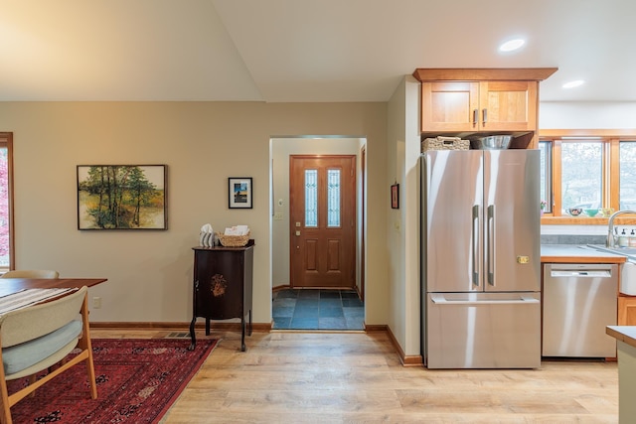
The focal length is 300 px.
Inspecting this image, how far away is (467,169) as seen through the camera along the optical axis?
2381 mm

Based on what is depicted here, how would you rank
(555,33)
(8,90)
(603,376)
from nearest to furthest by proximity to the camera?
1. (555,33)
2. (603,376)
3. (8,90)

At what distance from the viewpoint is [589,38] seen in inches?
79.4

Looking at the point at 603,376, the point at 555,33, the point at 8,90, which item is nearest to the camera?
the point at 555,33

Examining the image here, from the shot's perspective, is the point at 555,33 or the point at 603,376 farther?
the point at 603,376

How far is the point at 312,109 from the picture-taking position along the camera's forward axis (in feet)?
10.6

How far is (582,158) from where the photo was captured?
332 cm

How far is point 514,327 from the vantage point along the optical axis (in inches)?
95.7

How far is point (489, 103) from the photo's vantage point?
2514 mm

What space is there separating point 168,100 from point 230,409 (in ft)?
9.71

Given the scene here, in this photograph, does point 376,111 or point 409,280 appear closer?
point 409,280

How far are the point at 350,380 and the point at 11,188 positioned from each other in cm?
396

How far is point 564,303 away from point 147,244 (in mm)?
3993

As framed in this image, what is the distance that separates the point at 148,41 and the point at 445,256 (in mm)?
2825

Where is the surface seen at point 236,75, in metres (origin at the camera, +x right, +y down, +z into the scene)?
(-0.75, -1.25, 2.77)

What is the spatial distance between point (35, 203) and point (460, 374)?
4480 mm

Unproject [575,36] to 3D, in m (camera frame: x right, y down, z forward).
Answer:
(1.70, -1.16, 1.99)

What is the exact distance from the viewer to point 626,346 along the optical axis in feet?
3.73

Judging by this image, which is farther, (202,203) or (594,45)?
(202,203)

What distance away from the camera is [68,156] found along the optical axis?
3.23 m

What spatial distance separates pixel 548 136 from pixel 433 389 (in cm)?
285

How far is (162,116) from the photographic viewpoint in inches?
127

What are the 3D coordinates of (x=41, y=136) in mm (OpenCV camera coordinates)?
(-2962, -808, 3225)
